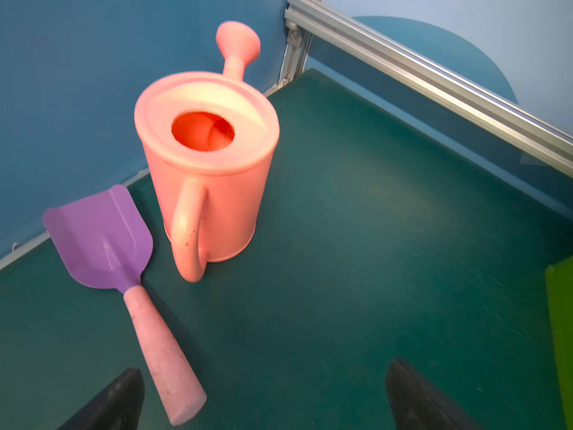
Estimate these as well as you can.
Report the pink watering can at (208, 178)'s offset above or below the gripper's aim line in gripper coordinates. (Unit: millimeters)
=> up: 52mm
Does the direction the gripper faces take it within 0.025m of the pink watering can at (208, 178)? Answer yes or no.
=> no
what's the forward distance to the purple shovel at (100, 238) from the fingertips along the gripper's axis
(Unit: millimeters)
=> around 136mm
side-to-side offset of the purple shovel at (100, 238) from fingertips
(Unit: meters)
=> left: 0.144m
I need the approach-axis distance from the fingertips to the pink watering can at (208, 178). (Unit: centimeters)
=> around 8.4cm
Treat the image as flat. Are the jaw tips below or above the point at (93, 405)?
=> above
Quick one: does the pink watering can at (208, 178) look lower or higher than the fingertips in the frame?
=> higher
